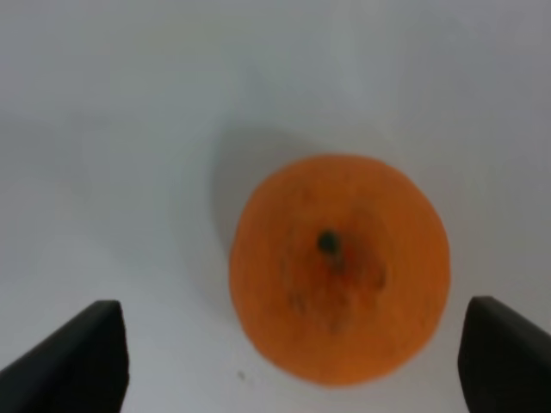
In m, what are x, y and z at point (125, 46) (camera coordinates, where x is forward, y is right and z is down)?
(0.229, -0.067, -0.071)

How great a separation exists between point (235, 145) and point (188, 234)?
4.2 centimetres

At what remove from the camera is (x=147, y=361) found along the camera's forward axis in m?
0.21

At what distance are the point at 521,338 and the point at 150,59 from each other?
18.9 centimetres

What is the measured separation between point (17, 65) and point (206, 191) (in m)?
0.10

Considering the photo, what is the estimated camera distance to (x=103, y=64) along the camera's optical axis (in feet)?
0.75

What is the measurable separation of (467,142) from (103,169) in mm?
152

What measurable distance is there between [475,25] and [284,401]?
0.17 metres

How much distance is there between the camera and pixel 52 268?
0.22 m

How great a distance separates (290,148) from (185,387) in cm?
10.6

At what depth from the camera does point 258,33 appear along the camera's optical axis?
0.23 m

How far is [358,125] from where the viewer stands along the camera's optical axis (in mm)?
220

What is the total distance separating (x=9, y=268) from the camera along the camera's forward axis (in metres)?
0.22

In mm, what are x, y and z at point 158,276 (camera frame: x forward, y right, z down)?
(216, -50, 28)

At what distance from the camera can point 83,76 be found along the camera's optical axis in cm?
22.8

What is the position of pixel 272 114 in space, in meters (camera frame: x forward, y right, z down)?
(0.222, -0.003, -0.041)

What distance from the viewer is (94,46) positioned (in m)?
0.23

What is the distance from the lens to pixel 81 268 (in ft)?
0.71
